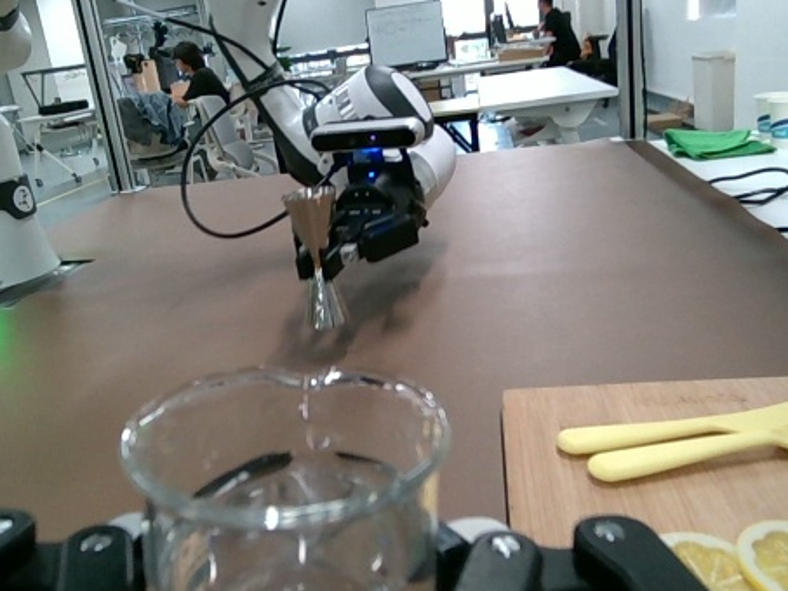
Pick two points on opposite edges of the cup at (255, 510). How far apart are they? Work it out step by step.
Real size: about 4.6 cm
Edges: (148, 510), (437, 510)
Size in the image = 437 - 148 = 289 px
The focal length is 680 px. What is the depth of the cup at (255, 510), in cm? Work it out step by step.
Depth = focal length * real size / size in the image = 680 * 4.6 / 289 = 10.8 cm
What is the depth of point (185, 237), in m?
1.10
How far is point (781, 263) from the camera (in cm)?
67.2
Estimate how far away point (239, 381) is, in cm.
14.1
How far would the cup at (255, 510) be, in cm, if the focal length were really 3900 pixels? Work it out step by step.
Depth = focal length * real size / size in the image = 3900 * 4.6 / 289 = 62.1 cm
